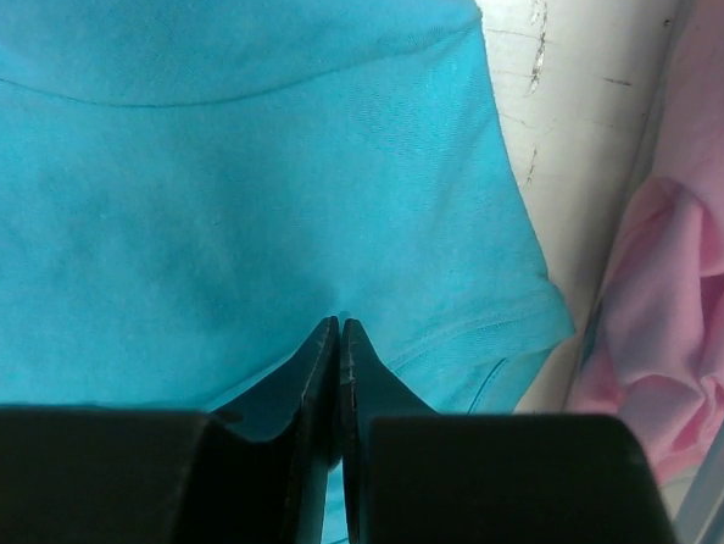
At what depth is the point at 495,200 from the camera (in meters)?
0.168

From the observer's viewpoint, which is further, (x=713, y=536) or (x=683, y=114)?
(x=683, y=114)

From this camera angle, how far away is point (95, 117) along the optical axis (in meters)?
0.134

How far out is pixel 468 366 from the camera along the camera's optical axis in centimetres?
19.1

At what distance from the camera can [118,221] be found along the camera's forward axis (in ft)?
0.479

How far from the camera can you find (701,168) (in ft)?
0.444

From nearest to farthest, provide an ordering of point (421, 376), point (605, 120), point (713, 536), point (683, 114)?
point (713, 536) < point (683, 114) < point (605, 120) < point (421, 376)

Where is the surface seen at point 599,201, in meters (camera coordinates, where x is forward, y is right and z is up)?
(0.178, 0.088, 0.026)

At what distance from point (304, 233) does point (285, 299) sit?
0.96 inches

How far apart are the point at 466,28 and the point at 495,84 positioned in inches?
0.80

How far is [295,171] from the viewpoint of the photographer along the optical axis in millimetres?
151

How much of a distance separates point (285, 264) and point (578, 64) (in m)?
0.117

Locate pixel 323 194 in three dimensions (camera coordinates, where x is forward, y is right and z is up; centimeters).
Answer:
(15.5, -1.2, 2.5)

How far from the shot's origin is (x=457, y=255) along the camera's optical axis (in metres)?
0.173

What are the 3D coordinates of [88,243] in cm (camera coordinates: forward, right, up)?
(14.7, -8.5, 0.9)

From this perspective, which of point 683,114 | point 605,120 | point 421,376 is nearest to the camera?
point 683,114

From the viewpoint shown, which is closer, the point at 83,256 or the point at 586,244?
the point at 83,256

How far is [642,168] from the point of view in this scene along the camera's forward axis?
0.166 meters

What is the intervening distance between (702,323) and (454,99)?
0.104 meters

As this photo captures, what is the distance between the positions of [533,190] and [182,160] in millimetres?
118

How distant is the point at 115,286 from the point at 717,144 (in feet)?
0.606

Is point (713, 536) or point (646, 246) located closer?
point (713, 536)

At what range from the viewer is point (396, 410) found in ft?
0.265
